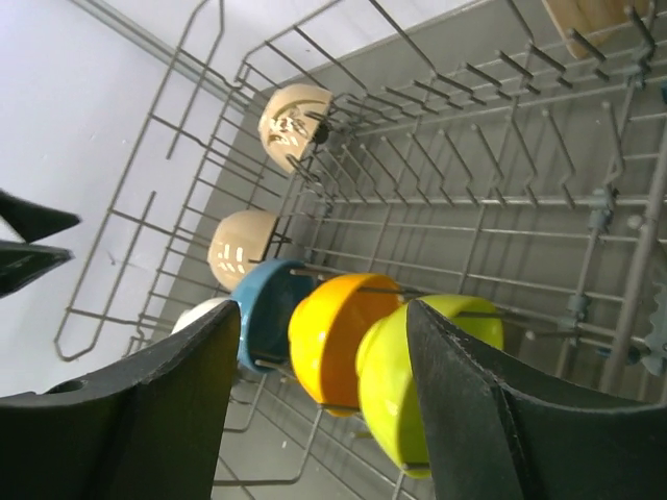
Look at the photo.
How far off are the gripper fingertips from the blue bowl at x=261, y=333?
~11.3 in.

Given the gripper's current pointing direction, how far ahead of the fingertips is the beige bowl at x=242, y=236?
~9.5 in.

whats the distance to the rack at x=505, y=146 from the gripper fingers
~12.2 in.

